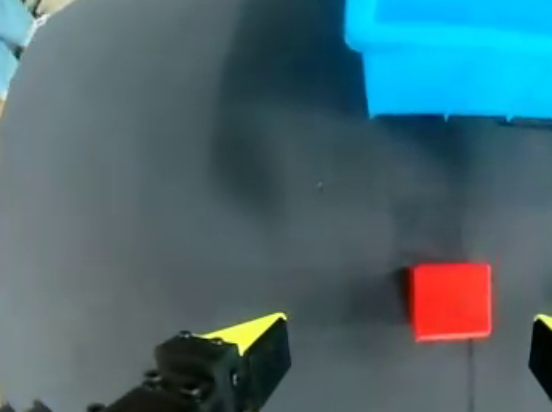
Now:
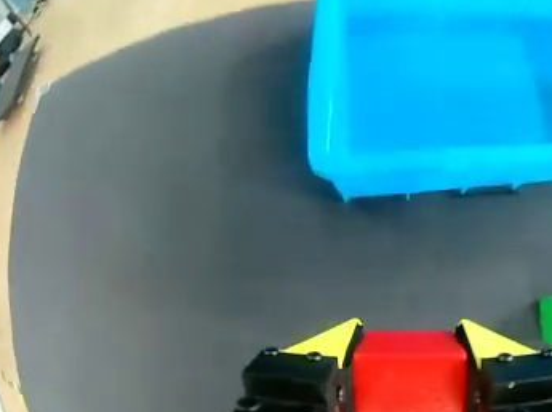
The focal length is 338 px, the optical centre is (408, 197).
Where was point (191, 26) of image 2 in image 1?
out of view
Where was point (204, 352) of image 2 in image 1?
[182, 304]
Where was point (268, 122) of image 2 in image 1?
[284, 37]
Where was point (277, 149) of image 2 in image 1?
[293, 65]
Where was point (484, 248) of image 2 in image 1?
[531, 188]
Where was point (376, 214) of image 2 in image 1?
[408, 139]
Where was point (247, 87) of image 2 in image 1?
[263, 4]
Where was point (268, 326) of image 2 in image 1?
[264, 272]
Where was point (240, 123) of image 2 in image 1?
[252, 39]
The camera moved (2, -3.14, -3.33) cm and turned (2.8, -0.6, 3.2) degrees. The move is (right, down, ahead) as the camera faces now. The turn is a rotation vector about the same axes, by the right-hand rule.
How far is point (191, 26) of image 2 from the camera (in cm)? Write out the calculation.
Match in image 1: out of view, so can't triangulate
Depth by eye ≈ 24.3 cm
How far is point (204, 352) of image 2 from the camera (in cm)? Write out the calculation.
Match in image 1: (182, 304)
Lens distortion: too large to triangulate
Depth by eye ≈ 17.3 cm
